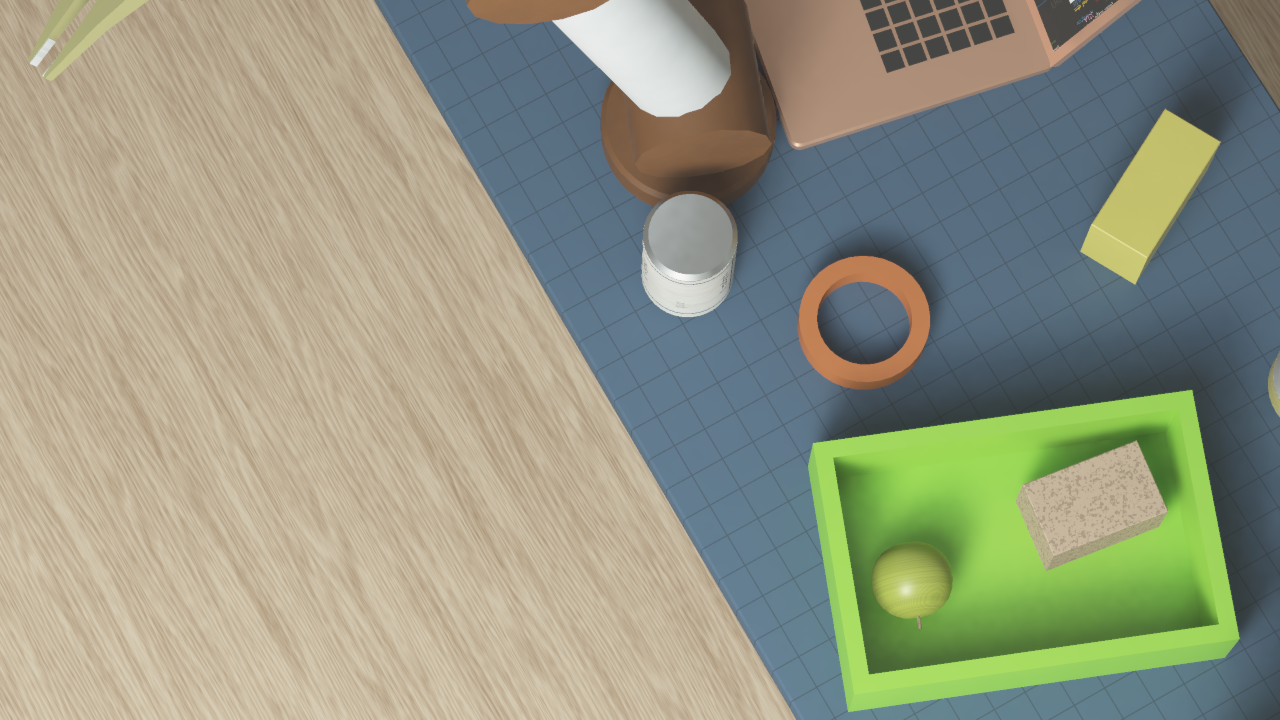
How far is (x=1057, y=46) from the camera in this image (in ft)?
10.54

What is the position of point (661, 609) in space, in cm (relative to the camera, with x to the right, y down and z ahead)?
(2.1, 24.2, 382.7)

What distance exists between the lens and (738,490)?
313.9 cm

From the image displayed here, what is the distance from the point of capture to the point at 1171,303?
3.19 meters

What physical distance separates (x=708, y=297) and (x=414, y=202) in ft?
2.81

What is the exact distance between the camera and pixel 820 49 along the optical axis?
127.01 inches

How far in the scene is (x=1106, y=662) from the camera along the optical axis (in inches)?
120.04

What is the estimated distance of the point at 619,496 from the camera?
3857 mm

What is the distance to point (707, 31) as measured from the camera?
3002mm

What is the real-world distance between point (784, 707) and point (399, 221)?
0.62m

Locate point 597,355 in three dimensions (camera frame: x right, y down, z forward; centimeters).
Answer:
(-3.4, -0.4, 316.8)

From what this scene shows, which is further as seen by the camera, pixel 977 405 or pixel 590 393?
pixel 590 393

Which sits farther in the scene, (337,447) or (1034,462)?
(337,447)

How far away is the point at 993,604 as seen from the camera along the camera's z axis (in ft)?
10.22

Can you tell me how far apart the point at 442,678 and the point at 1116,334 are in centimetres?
91.2

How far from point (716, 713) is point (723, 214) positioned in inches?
33.36
